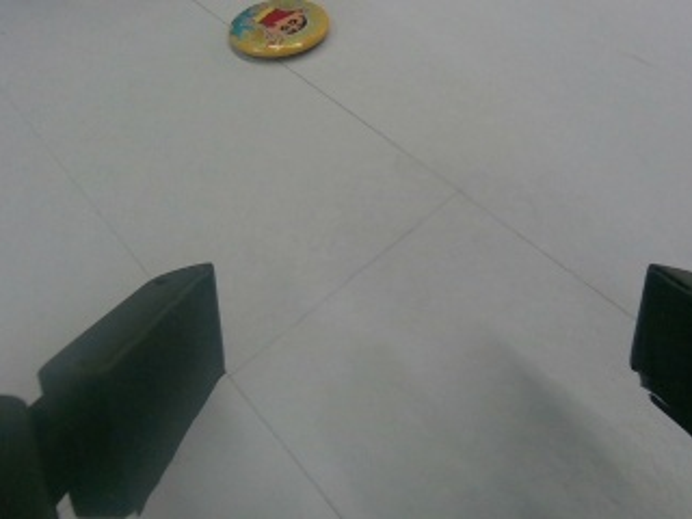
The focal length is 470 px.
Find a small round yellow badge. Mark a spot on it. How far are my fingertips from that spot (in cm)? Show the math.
Where the fingertips would meet: pixel (421, 286), depth ≈ 11.2 cm
Small round yellow badge: pixel (277, 27), depth ≈ 19.9 cm
Forward = object depth − fingertip depth = 19.9 − 11.2 = 8.7 cm
Right of the fingertips ≈ -5.4 cm
Down from the fingertips ≈ -10.5 cm
Distance = √(forward² + right² + down²) = √(8.7² + (-5.4)² + (-10.5)²) = 14.7 cm
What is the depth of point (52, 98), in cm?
18.7
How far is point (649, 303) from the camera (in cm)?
8.8
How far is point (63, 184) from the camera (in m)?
0.16
